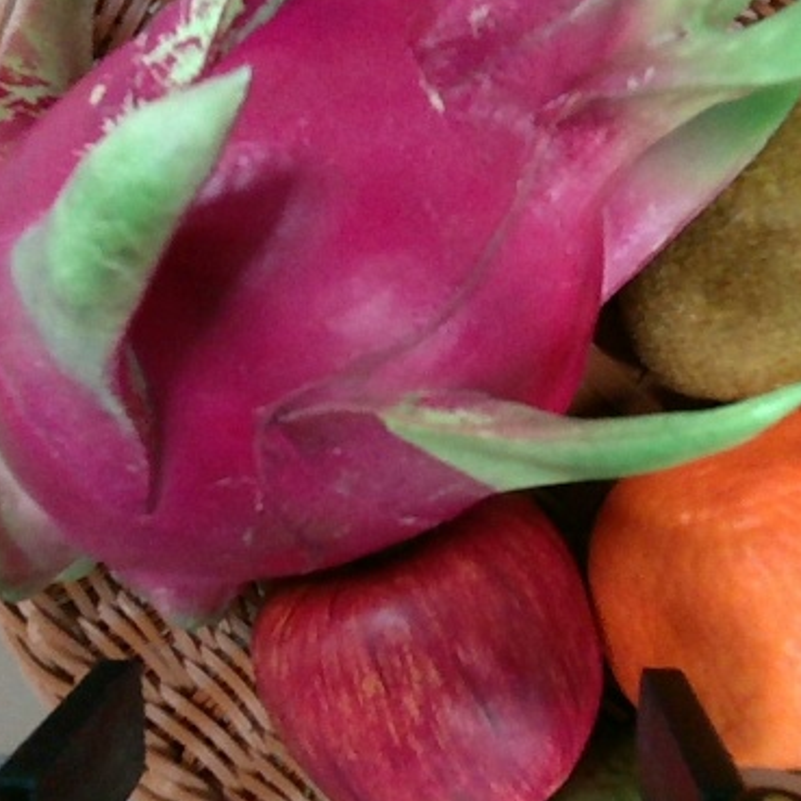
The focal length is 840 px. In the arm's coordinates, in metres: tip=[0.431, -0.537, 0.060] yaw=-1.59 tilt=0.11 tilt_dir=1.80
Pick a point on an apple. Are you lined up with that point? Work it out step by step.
Apple: at (435, 667)
Spot straight below the gripper: (392, 715)
Offset right in the image ≈ 0.011 m
Offset up in the image ≈ 0.017 m
Image right, in the arm's axes = (cos(yaw), sin(yaw)) = (cos(-1.59), sin(-1.59)) = (-0.019, -1.000)
Image up, in the arm's axes = (-sin(yaw), cos(yaw)) = (1.000, -0.019)
Move = offset right × image right + offset up × image up = 0.011 × (-0.019, -1.000) + 0.017 × (1.000, -0.019) = (0.017, -0.011) m
New position = tip + move = (0.431, -0.537) + (0.017, -0.011) = (0.448, -0.548) m
Length of the move = √(0.017² + (-0.011)²) = 0.02025 m
Lined up (within 0.02 m)? 0.02025 ≥ 0.02, so no
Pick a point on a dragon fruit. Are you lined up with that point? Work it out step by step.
Dragon fruit: at (289, 283)
Spot straight below the gripper: (392, 715)
Offset right in the image ≈ -0.003 m
Offset up in the image ≈ 0.083 m
Image right, in the arm's axes = (cos(yaw), sin(yaw)) = (cos(-1.59), sin(-1.59)) = (-0.019, -1.000)
Image up, in the arm's axes = (-sin(yaw), cos(yaw)) = (1.000, -0.019)
Move = offset right × image right + offset up × image up = -0.003 × (-0.019, -1.000) + 0.083 × (1.000, -0.019) = (0.083, 0.001) m
New position = tip + move = (0.431, -0.537) + (0.083, 0.001) = (0.514, -0.536) m
Length of the move = √(0.083² + 0.001²) = 0.083 m
Lined up (within 0.02 m)? 0.083 ≥ 0.02, so no
